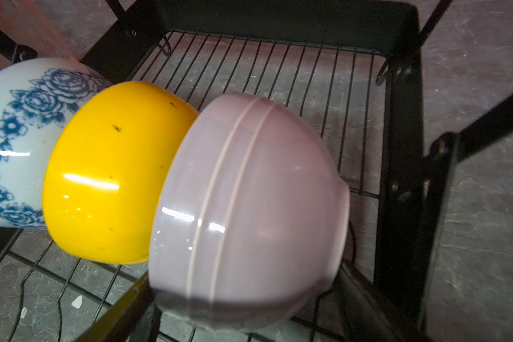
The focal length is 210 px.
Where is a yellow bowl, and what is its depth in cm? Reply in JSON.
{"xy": [118, 144], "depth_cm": 9.4}
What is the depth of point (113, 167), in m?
0.092
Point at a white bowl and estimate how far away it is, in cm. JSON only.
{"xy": [250, 229], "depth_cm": 6.7}
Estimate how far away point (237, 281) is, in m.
0.067
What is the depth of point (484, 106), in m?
0.201
